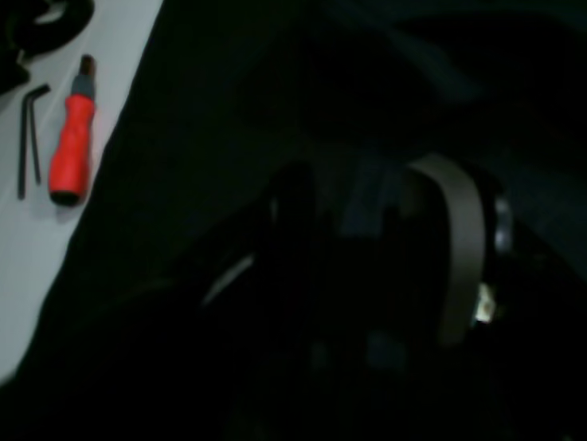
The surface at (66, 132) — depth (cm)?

30.0

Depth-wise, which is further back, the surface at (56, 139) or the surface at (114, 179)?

surface at (56, 139)

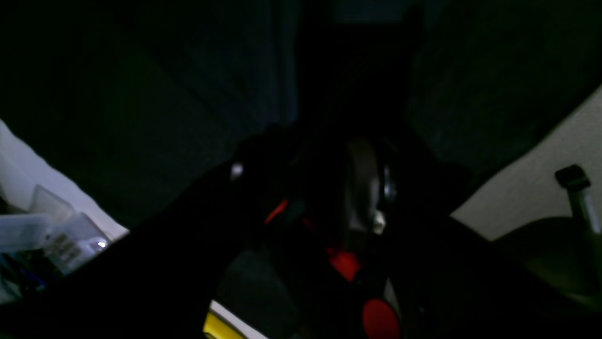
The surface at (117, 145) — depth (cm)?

19.8

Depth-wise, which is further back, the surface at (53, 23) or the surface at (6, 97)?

surface at (6, 97)

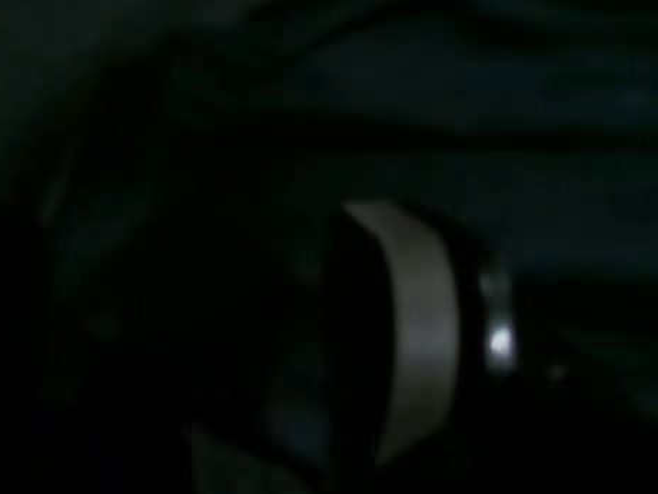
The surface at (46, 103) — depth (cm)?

18.3

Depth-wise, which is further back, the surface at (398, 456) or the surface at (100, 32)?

surface at (100, 32)

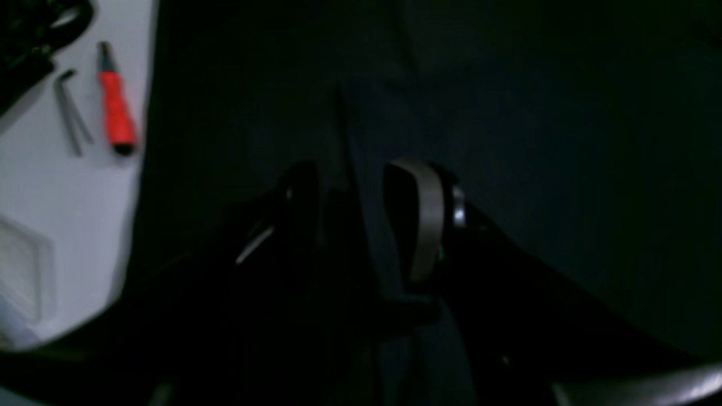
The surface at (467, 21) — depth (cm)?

26.1

